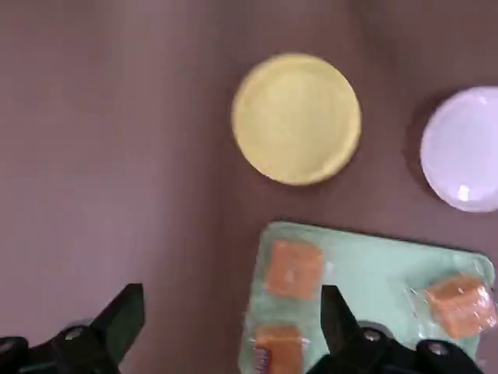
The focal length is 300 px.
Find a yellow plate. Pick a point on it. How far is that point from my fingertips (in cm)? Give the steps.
Where the fingertips would meet: at (234, 289), depth ≈ 15.6 cm
Yellow plate: at (296, 124), depth ≈ 45.5 cm
Forward = object depth − fingertip depth = 45.5 − 15.6 = 29.9 cm
Right of the fingertips ≈ 7.8 cm
Down from the fingertips ≈ -15.2 cm
Total distance = √(forward² + right² + down²) = √(29.9² + 7.8² + (-15.2)²) = 34.4 cm
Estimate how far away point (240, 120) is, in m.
0.45
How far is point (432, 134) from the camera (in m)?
0.45
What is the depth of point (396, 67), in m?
0.46
